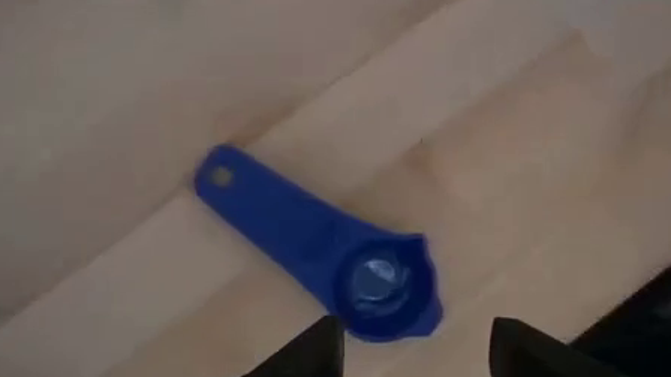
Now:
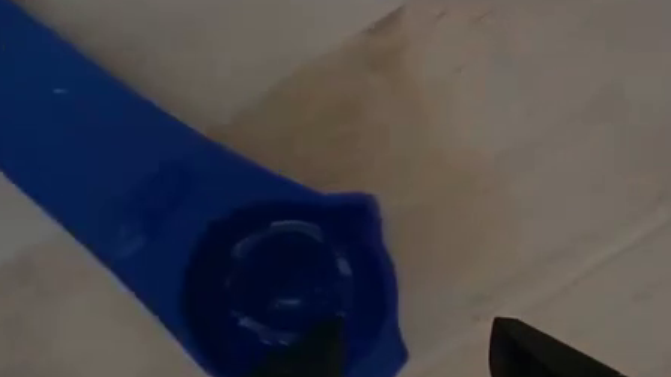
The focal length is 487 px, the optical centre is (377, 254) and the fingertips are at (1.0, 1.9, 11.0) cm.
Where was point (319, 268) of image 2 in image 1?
[400, 269]
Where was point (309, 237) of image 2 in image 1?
[391, 257]
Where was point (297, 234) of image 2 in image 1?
[385, 256]
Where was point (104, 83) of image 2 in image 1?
[295, 190]
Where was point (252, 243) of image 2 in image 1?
[364, 262]
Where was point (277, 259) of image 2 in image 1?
[378, 267]
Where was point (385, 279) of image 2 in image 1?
[436, 269]
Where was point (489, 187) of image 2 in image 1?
[477, 220]
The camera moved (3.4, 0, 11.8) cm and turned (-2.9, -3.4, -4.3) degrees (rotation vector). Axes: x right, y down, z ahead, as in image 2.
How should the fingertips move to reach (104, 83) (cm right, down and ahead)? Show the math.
Same point in image 1: (295, 190)
Lens distortion: small
Without the rotation = (295, 190) rotated by (2.9, 3.4, 4.3) degrees = (330, 160)
Parallax in x = 330 - 104 = 226 px
Pixels from centre = 330 - 377 = -47 px
Depth = (focal length * move right - pixels from centre * move ahead) / parallax = (487 * 3.4 - (-47) * 11.8) / 226 = (1655.8 - (-554.6)) / 226 = 2210.4 / 226 = 9.8 cm
Right of the camera = (x - centre x) * depth / focal length = (104 - 377) * 9.8 / 487 = -5.5 cm
Down from the camera = (y - centre y) * depth / focal length = (83 - 254) * 9.8 / 487 = -3.4 cm
From the fingertips = (right, down, depth) - fingertips = (-5.5, -3.4, 9.8) - (1.0, 1.9, 11.0) = (-6.5, -5.3, -1.2) cm
If I closed now, would that point be between the fingertips? no
